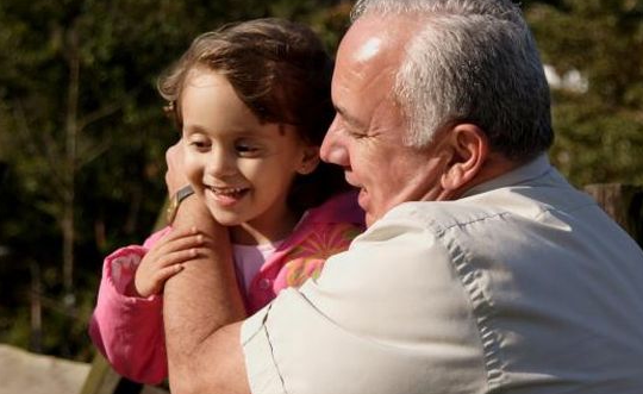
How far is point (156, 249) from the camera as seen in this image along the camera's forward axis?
284 cm

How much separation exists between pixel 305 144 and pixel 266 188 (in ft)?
0.44

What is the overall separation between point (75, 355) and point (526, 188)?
5135mm

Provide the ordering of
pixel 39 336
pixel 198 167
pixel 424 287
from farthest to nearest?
pixel 39 336
pixel 198 167
pixel 424 287

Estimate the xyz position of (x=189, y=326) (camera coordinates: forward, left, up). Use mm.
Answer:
(2586, 256, -253)

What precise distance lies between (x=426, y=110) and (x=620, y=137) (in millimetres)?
4855

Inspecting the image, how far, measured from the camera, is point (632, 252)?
2579 millimetres

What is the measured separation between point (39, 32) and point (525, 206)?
5505mm

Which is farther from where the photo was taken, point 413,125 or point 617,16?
point 617,16

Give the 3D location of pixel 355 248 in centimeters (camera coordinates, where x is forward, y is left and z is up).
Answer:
(237, -6, -9)

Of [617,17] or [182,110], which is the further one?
[617,17]

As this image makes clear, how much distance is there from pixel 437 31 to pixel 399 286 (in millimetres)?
490

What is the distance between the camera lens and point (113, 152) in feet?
24.7

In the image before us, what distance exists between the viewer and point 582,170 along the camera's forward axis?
7032 millimetres

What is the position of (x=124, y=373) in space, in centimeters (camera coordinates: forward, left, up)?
(302, 45, -40)

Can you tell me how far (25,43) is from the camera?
7.44 meters

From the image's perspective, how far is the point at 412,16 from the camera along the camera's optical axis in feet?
8.12

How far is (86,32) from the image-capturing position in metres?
7.48

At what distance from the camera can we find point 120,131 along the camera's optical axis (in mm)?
7516

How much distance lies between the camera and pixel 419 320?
2.25 metres

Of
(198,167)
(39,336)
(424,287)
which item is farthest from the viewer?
(39,336)

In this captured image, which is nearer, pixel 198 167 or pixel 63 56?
pixel 198 167

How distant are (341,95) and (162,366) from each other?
0.80m
